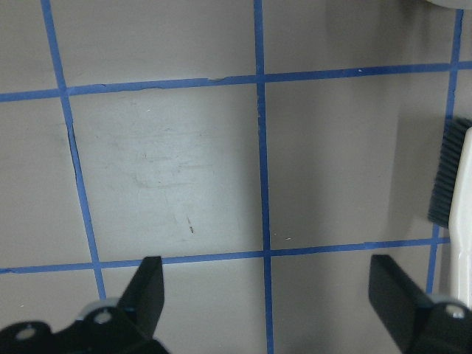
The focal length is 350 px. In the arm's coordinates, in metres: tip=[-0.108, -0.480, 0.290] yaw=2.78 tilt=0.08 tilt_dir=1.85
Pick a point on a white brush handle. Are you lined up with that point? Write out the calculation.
White brush handle: at (461, 206)
Going straight down, the gripper lands at: (244, 145)
Gap right in the picture ≈ 0.263 m
Gap up in the picture ≈ -0.075 m
Picture right, in the arm's axes = (cos(yaw), sin(yaw)) = (cos(2.78), sin(2.78)) = (-0.935, 0.354)
Picture up, in the arm's axes = (-sin(yaw), cos(yaw)) = (-0.354, -0.935)
Move = gap right × picture right + gap up × picture up = 0.263 × (-0.935, 0.354) + (-0.075) × (-0.354, -0.935) = (-0.219, 0.163) m
Goal = tip + move = (-0.108, -0.480) + (-0.219, 0.163) = (-0.327, -0.317) m
Length of the move = √((-0.219)² + 0.163²) = 0.273 m
Lined up (within 0.02 m)? 0.273 ≥ 0.02, so no
